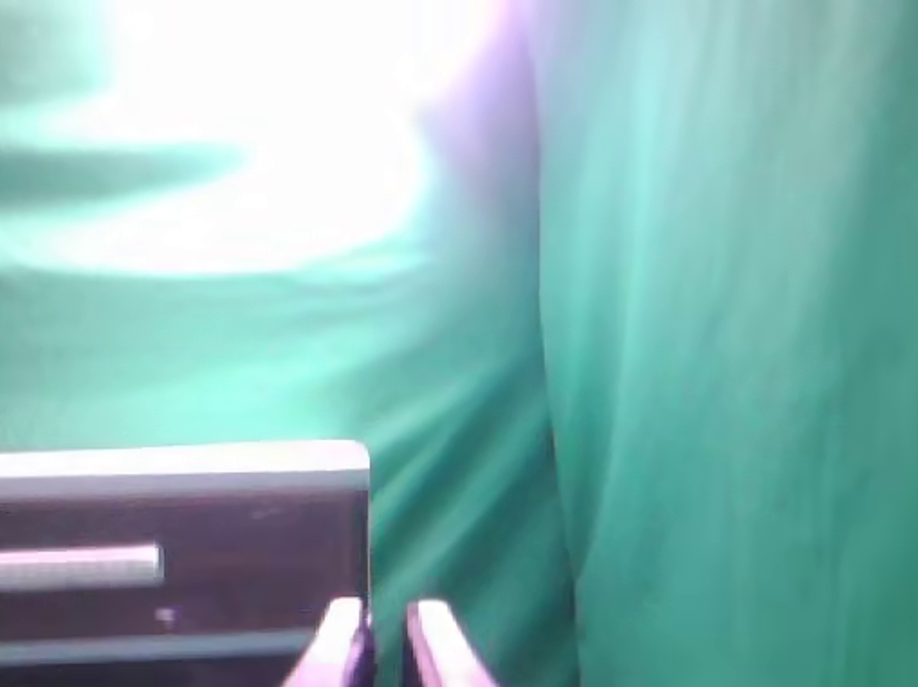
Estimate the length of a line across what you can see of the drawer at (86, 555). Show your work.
Actual size ≈ 7.5 cm
Endpoints: (85, 500), (89, 637)
Apparent size = √((89 − 85)² + (637 − 500)²) = 137 px
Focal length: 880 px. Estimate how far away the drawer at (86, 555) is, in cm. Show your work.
Distance = focal length × actual size ÷ apparent size = 880 × 7.5 ÷ 137 = 48.2 cm
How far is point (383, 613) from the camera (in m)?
0.687
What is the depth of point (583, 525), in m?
0.664
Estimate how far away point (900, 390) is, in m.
0.352
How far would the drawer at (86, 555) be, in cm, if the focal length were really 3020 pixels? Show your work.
Distance = focal length × actual size ÷ apparent size = 3020 × 7.5 ÷ 137 = 165.3 cm
